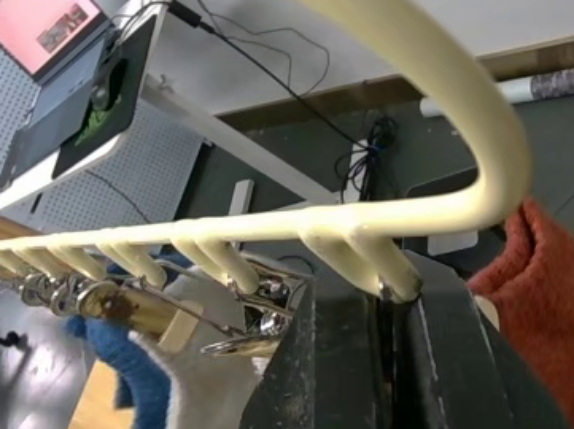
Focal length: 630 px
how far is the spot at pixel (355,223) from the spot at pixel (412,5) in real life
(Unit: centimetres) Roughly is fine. 3
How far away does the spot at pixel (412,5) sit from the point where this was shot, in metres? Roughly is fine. 0.06
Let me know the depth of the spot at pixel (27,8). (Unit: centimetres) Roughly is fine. 132
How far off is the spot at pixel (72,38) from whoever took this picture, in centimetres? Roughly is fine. 133
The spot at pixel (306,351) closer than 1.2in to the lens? no
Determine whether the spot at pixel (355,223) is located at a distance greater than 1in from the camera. yes
